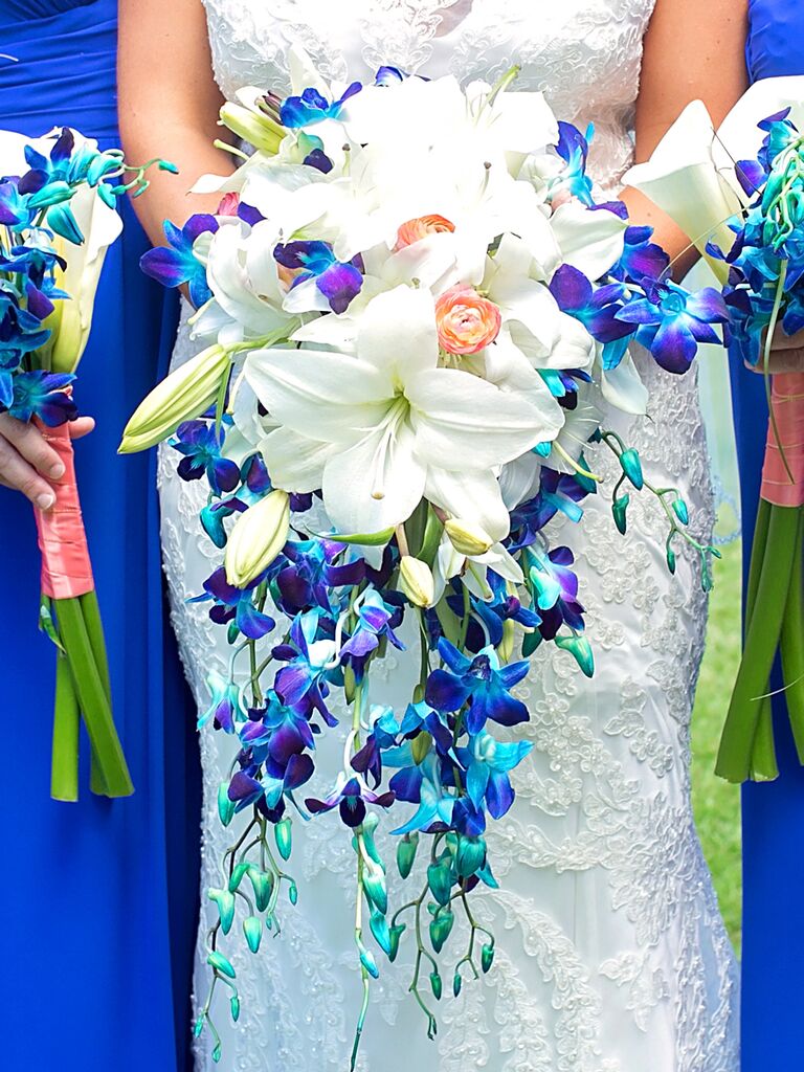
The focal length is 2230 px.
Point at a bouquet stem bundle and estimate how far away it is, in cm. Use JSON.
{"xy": [75, 640], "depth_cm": 155.2}
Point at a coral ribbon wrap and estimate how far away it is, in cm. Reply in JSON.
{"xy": [64, 529], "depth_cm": 155.7}
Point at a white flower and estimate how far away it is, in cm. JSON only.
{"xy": [392, 423], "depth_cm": 119.1}
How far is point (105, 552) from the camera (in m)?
1.62
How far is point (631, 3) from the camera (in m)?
1.53
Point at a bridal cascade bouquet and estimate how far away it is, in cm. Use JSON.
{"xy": [399, 469], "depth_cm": 117.9}
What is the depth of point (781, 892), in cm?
157.7
